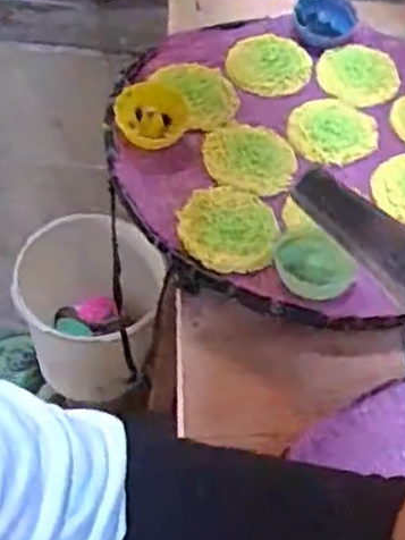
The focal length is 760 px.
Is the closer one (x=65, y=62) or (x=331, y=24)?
(x=331, y=24)

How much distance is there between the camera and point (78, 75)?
111.8 centimetres

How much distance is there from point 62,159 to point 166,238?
2.395ft

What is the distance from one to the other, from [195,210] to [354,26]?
0.28 m

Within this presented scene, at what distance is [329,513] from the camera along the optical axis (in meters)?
0.35

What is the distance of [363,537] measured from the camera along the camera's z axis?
13.34 inches

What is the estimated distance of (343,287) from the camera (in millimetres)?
550

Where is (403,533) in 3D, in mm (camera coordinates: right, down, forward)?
(77, 101, 295)

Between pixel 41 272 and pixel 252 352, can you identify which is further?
pixel 41 272

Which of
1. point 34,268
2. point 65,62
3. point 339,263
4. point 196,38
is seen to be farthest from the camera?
point 34,268

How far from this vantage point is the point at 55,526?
33.7cm

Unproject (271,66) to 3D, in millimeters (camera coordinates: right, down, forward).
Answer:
(65, -192, 706)

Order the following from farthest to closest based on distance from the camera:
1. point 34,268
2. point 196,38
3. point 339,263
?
1. point 34,268
2. point 196,38
3. point 339,263

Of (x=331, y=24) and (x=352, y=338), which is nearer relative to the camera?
(x=352, y=338)

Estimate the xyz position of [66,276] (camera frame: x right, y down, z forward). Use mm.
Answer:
(-220, 9, 1226)

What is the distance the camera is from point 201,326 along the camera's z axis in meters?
0.58

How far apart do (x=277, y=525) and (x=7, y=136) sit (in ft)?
3.21

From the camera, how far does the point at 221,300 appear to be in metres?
0.59

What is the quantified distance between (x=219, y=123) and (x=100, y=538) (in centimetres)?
40.1

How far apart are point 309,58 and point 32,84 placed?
0.55m

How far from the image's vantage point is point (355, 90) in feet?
2.33

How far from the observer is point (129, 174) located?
613 mm

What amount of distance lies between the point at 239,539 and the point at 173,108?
15.55 inches
